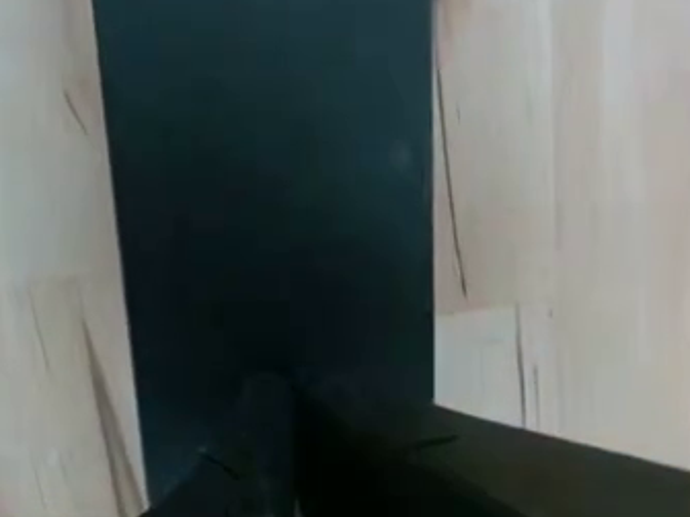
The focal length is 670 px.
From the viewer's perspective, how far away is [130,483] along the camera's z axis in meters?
0.159

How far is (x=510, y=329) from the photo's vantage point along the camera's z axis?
0.568 feet

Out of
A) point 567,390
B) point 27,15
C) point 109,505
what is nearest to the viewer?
point 27,15

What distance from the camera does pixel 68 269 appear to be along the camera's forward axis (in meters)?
0.146

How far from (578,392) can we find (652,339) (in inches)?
0.88

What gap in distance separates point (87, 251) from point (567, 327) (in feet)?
0.390

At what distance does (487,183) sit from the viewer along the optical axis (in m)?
0.165

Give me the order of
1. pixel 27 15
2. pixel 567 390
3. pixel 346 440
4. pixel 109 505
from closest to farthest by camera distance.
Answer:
pixel 346 440 → pixel 27 15 → pixel 109 505 → pixel 567 390

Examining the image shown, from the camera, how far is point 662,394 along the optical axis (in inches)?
7.32

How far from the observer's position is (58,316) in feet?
0.485

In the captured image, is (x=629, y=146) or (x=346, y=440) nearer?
(x=346, y=440)

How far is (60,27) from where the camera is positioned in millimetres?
137

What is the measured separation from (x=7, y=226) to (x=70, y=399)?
44 mm

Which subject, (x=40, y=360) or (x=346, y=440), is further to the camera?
(x=40, y=360)

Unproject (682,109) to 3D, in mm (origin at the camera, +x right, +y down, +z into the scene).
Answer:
(77, -35, 172)

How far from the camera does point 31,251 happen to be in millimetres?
144

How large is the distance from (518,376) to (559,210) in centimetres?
4.2

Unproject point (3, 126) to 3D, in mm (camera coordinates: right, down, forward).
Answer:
(-76, -30, 138)

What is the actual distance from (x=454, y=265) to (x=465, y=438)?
0.099 m

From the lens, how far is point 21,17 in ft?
0.443

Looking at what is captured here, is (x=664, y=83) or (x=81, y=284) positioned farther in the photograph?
(x=664, y=83)

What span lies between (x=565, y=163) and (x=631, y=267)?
0.032 m

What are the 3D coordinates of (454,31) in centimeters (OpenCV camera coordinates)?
(2.4, -5.1, 15.7)
